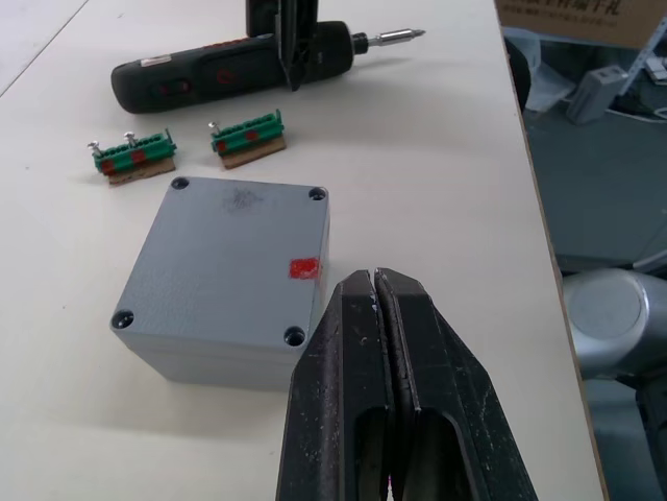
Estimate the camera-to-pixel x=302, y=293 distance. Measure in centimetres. around 15.2 centimetres
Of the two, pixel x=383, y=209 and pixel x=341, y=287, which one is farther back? pixel x=383, y=209
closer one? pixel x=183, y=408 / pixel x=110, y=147 pixel x=183, y=408
